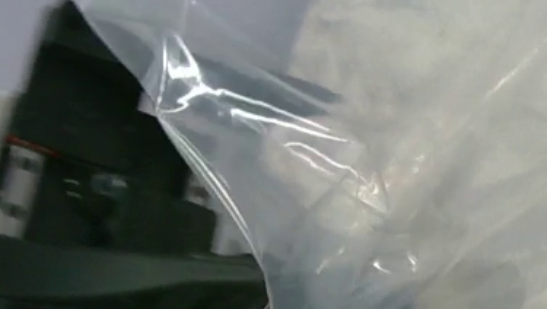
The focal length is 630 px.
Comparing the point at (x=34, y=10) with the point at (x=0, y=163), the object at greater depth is the point at (x=34, y=10).
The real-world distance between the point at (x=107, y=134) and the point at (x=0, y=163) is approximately 43 millimeters.
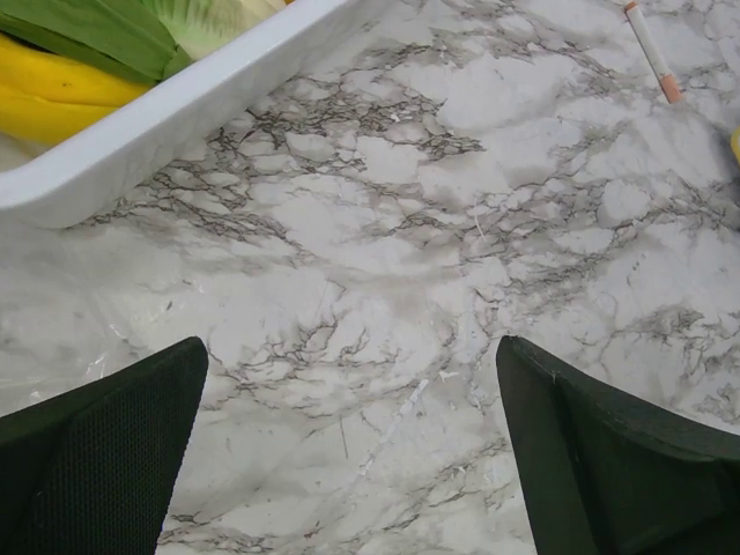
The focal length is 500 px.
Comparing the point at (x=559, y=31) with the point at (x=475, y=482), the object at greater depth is the point at (x=559, y=31).
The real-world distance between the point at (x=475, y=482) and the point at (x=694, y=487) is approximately 377 millimeters.
